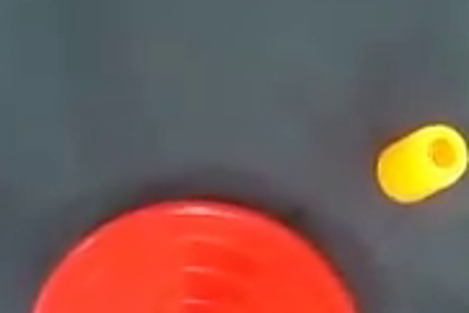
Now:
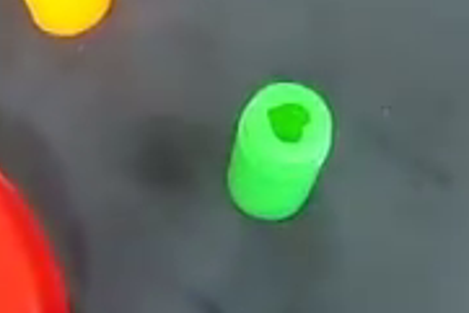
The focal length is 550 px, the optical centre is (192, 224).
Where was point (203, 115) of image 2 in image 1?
[464, 293]
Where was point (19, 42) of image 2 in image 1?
[364, 189]
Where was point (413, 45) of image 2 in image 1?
out of view
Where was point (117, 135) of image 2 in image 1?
[416, 290]
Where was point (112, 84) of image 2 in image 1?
[422, 252]
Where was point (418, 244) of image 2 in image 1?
out of view
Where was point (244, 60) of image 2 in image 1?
out of view
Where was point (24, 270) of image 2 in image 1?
out of view
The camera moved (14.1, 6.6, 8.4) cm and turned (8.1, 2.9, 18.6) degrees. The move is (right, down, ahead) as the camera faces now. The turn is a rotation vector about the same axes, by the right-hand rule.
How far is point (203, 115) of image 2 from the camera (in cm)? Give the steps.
In image 1: (464, 293)
Lens distortion: too large to triangulate
Depth ≈ 18.8 cm
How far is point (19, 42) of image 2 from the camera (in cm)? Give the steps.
In image 1: (364, 189)
Lens distortion: too large to triangulate
Depth ≈ 19.8 cm
